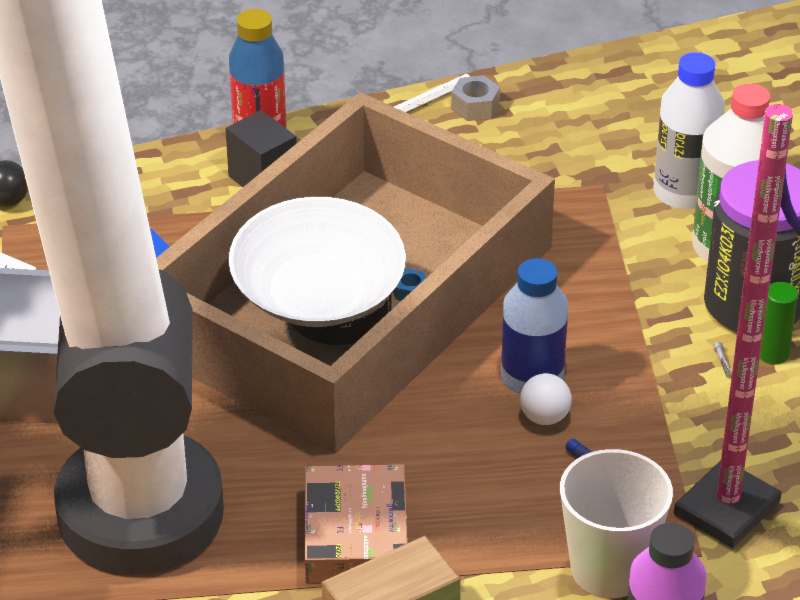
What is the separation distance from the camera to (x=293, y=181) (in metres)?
2.00

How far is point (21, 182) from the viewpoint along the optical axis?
2049mm

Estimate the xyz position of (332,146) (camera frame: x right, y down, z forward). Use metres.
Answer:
(-0.057, -0.130, 2.036)

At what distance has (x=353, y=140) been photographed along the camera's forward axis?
2.06 meters

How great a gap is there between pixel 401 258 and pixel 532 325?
4.99 inches

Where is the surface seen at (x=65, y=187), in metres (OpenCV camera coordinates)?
(-0.214, -0.072, 1.540)

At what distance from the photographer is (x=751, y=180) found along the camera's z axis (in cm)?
189.8

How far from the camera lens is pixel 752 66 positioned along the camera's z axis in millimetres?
2219

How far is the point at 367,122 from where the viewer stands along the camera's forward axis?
2060 millimetres

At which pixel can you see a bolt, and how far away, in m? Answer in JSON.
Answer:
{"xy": [722, 358], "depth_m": 1.919}

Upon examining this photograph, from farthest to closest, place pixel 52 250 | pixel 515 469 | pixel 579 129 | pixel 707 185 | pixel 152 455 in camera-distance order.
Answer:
1. pixel 579 129
2. pixel 707 185
3. pixel 515 469
4. pixel 152 455
5. pixel 52 250

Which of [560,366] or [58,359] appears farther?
[560,366]

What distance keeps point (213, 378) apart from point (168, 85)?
1410 mm

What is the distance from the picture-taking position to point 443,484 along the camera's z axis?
182.3 centimetres

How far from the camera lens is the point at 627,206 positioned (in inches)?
81.46

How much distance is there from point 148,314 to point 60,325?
3.92 inches

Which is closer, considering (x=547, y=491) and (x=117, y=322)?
(x=117, y=322)

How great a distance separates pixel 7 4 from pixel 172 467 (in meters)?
0.42

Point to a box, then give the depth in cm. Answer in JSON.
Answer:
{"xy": [352, 516], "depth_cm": 176.2}
